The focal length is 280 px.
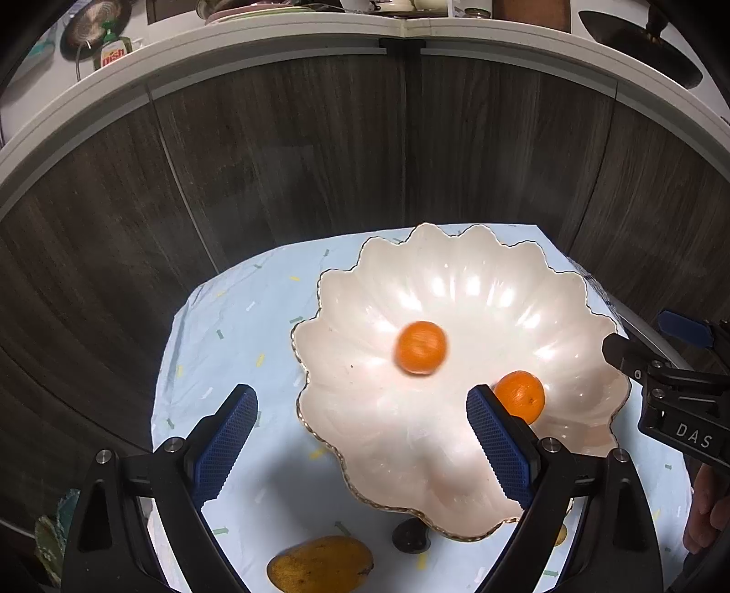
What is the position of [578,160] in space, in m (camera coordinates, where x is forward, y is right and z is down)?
(0.278, 0.322, -0.222)

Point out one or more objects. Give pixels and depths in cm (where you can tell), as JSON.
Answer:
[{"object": "cloth", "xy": [219, 347], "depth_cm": 27.3}, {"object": "yellow mango", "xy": [320, 564]}, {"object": "white scalloped bowl", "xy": [570, 292], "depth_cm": 22.7}]

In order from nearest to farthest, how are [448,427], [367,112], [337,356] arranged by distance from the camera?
1. [448,427]
2. [337,356]
3. [367,112]

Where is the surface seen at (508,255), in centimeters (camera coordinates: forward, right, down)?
(26.8, 15.7, -5.9)

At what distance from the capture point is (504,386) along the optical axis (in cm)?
19.4

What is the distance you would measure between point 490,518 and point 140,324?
484mm

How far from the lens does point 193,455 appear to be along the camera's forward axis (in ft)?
0.203

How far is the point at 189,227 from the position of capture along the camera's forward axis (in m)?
0.326

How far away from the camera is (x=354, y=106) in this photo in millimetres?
389

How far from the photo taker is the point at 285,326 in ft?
0.950

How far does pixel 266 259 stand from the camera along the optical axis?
365 millimetres

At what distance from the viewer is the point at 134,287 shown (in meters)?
0.302

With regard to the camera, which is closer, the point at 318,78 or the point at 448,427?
the point at 448,427

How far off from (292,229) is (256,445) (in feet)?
1.185

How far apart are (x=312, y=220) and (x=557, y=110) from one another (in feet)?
1.498

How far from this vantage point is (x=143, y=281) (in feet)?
1.016

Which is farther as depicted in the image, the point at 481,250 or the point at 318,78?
the point at 318,78

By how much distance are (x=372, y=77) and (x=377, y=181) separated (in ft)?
0.730
